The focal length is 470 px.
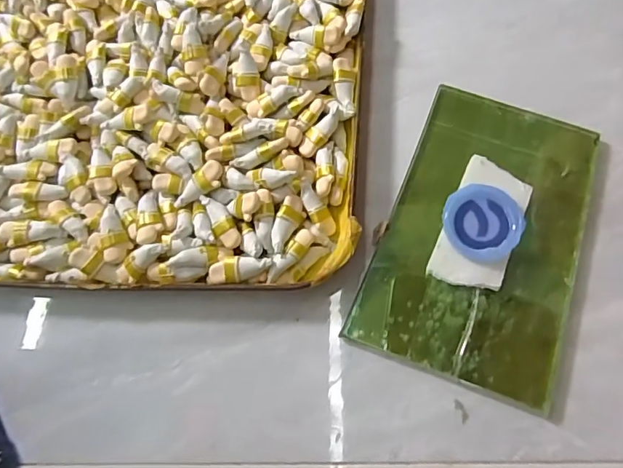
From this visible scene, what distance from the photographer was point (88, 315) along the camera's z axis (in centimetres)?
19.1

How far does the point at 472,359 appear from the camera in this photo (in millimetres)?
156

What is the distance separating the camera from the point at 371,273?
0.564 ft

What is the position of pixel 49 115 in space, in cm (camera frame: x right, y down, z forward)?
(-10.4, -4.9, 19.7)

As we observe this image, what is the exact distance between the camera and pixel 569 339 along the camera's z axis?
15.5 centimetres

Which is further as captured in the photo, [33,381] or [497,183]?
[33,381]

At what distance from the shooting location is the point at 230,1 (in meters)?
0.200

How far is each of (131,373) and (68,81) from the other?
11.5 centimetres

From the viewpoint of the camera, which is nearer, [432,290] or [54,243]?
[432,290]

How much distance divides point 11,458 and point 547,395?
0.588ft

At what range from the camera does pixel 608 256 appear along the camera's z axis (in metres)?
0.159

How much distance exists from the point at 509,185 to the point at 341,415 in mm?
99

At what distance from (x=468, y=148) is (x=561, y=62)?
0.195ft

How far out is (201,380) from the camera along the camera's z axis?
17.6 cm

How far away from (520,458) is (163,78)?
0.183 m

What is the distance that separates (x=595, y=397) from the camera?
0.150m

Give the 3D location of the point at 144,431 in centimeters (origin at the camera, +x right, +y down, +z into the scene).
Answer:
(-5.6, 6.6, 17.6)

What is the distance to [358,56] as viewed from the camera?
18.8 cm

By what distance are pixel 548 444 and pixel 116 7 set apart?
9.38 inches

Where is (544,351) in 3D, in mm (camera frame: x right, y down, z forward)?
(77, 38, 155)
